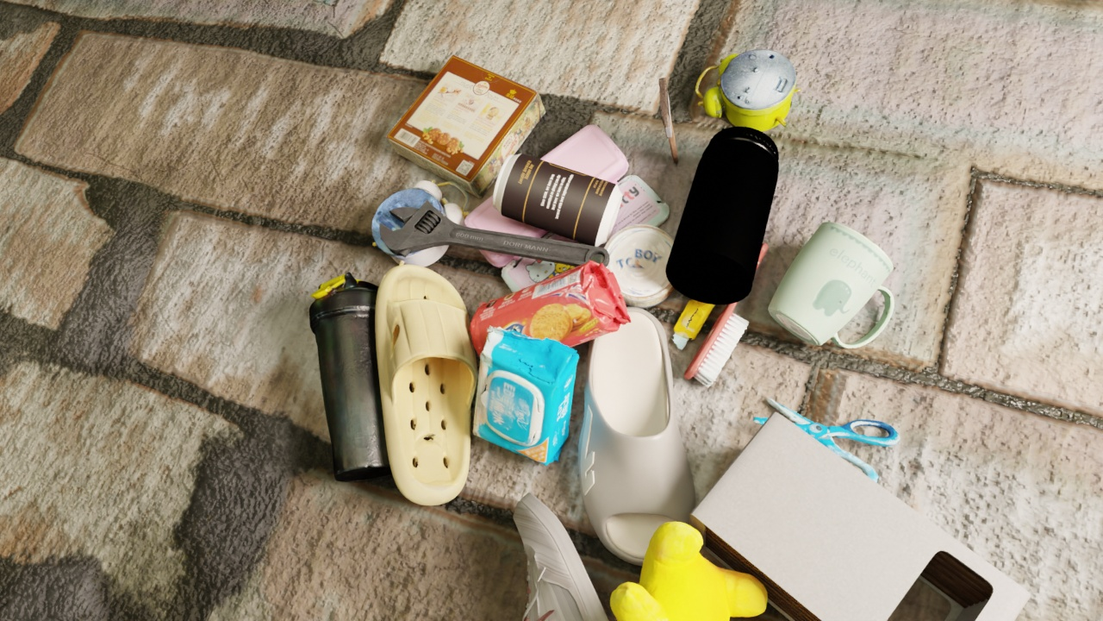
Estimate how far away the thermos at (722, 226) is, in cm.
82.8
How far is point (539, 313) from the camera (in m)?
0.786
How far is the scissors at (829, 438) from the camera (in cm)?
75.2
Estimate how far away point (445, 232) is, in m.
0.859
